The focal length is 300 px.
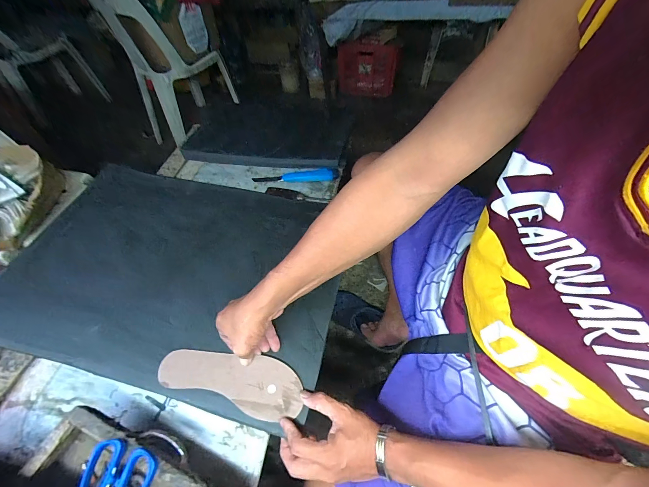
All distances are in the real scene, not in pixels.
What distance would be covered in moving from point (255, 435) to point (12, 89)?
241.6cm

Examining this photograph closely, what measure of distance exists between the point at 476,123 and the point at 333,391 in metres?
0.875

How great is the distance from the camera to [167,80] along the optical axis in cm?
146.1

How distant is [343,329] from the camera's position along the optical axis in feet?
3.233

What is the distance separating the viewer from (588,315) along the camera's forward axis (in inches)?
9.72

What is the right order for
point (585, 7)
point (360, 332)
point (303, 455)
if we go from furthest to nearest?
point (360, 332), point (303, 455), point (585, 7)

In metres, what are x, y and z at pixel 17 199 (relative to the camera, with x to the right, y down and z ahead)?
(-0.851, -0.122, 0.826)

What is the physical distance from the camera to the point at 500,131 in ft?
0.892

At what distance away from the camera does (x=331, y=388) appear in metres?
0.932

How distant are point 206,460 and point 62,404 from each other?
27.2 cm

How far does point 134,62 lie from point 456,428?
71.85 inches

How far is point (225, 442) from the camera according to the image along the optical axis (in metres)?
0.445

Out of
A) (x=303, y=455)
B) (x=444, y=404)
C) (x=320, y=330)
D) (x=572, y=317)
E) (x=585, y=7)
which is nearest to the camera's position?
(x=585, y=7)

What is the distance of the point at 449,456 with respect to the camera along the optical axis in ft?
1.149

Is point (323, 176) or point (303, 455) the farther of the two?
point (323, 176)

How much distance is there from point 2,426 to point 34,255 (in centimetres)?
34.4

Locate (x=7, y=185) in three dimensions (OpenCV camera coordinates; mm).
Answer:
(-868, -159, 819)

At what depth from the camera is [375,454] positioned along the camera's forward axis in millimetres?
390

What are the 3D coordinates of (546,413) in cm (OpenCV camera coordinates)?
(29.0, 22.2, 39.0)

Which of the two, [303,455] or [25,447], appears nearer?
[303,455]

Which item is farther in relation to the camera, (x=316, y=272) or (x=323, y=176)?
(x=323, y=176)

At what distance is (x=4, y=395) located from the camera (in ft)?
1.655

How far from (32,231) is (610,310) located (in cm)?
121.6
